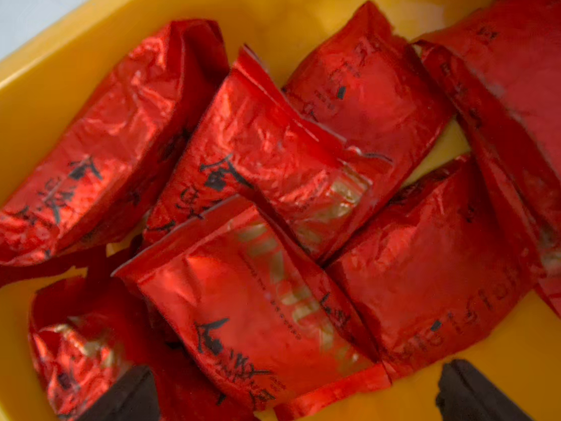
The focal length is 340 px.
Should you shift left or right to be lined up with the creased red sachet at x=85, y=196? left
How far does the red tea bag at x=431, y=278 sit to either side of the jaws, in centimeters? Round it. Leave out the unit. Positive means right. 5
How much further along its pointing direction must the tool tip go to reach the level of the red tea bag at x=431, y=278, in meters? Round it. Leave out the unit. 0.04
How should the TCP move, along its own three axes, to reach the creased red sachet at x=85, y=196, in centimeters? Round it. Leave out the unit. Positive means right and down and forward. [-6, -5, 2]
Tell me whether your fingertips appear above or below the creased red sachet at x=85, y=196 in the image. below
